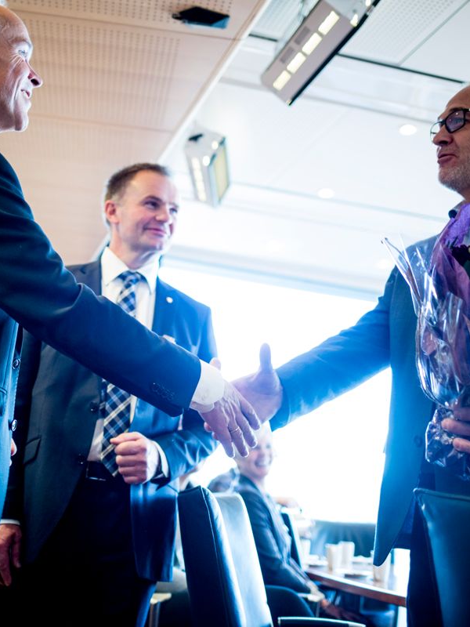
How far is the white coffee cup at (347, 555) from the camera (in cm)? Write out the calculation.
Opposite edges: (347, 541), (347, 570)
Real size ~ 18.4 cm
Size in pixels = 570 - 541 = 29 px
Focal length ~ 750 px
Distance from the camera = focal length * real size / size in pixels = 750 * 18.4 / 29 = 475.9 cm
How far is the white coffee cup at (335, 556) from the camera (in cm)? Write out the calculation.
Opposite edges: (333, 544), (334, 572)
Real size ~ 17.9 cm
Size in pixels = sqrt((334 - 333)**2 + (572 - 544)**2) = 28 px
Distance from the camera = focal length * real size / size in pixels = 750 * 17.9 / 28 = 479.5 cm
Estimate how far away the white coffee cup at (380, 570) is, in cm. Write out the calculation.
Opposite edges: (389, 554), (383, 586)
Real size ~ 17.2 cm
Size in pixels = sqrt((389 - 383)**2 + (586 - 554)**2) = 33 px
Distance from the camera = focal length * real size / size in pixels = 750 * 17.2 / 33 = 390.9 cm
